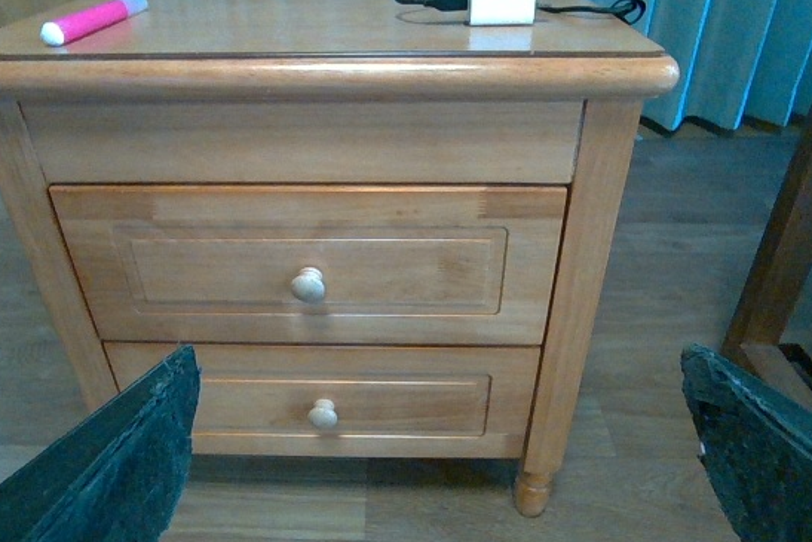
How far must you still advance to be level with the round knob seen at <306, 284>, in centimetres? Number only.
28.0
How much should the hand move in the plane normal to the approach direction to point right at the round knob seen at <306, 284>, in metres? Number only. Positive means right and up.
-0.065, -0.184
